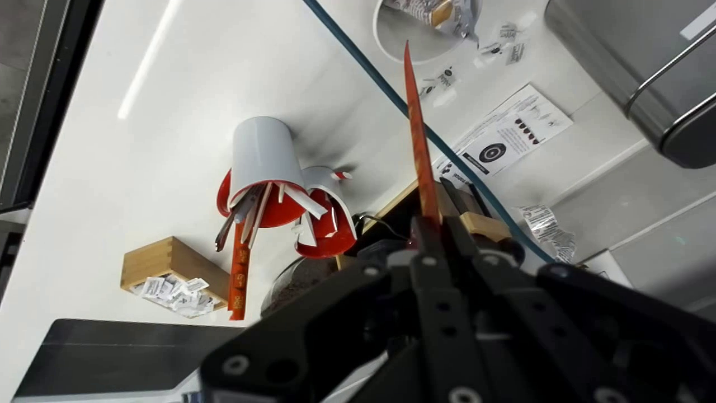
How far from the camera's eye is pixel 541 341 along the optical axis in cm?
8.5

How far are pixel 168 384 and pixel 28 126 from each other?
3.991 ft

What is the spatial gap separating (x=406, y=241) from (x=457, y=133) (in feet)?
0.812

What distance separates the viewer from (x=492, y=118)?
1.978ft

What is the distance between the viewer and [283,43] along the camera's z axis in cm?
44.0

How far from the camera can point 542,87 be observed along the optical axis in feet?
1.896

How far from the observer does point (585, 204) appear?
60.5cm

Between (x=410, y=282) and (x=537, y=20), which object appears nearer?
(x=410, y=282)

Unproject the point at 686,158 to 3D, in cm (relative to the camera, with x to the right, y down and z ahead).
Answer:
(29.7, -4.1, 37.5)

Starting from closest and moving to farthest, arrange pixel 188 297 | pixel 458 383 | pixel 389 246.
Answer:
pixel 458 383
pixel 188 297
pixel 389 246

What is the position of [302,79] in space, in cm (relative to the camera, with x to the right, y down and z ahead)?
(-6.8, -14.5, 48.1)

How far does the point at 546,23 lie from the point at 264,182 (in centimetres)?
38.5

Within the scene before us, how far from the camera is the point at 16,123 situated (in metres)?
0.502

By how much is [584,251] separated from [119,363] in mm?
1497

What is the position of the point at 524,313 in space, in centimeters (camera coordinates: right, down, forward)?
(3.8, 2.5, 9.4)

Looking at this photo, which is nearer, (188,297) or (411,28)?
(411,28)

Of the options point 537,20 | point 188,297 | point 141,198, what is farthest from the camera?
point 188,297

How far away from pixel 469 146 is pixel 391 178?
0.131 metres

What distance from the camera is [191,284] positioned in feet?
2.205

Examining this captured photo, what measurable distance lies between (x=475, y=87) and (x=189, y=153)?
0.389 metres

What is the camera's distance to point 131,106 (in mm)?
459

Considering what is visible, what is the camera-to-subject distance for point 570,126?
0.644 meters

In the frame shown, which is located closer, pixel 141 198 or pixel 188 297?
pixel 141 198
